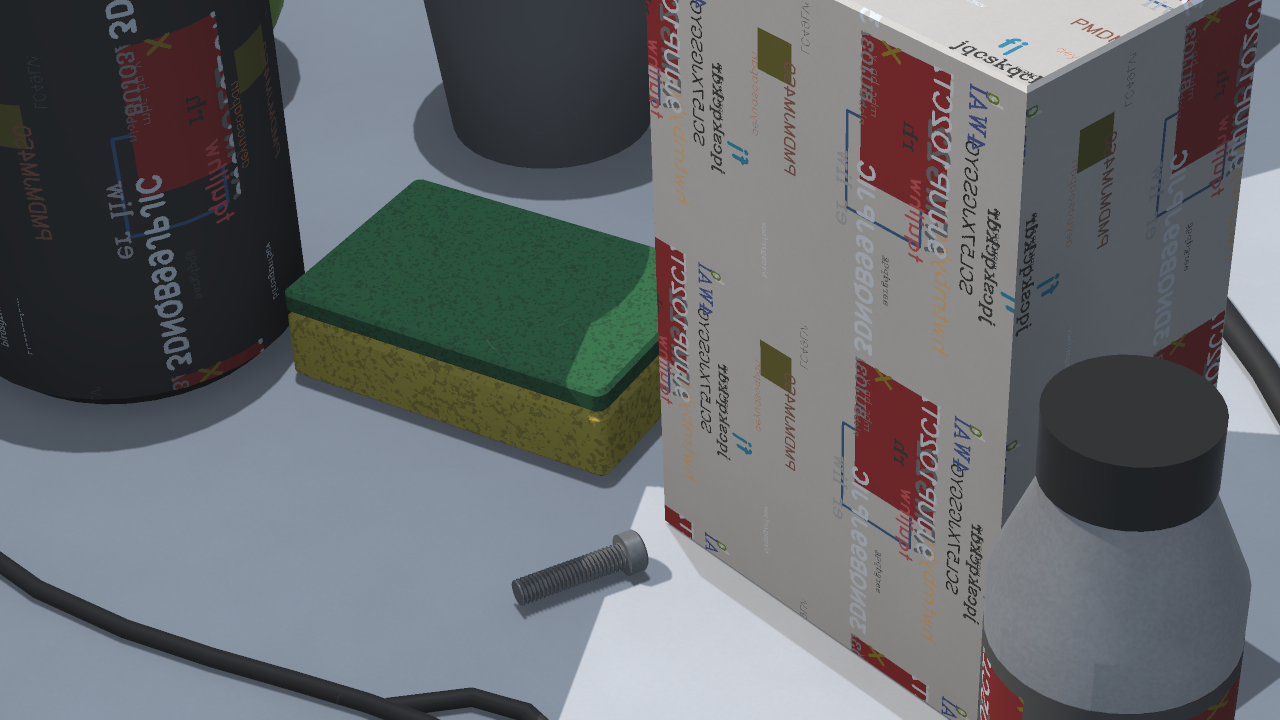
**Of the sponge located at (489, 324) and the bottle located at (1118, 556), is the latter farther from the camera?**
no

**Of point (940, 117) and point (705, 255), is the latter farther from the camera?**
yes

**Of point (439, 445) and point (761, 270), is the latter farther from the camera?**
no

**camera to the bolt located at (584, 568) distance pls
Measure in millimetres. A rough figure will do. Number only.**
561

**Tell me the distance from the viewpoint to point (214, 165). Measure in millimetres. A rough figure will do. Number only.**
594

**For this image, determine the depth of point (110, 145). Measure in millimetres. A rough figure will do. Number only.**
578

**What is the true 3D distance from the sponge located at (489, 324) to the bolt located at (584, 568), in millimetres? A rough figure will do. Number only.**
71

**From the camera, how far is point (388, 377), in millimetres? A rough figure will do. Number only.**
613

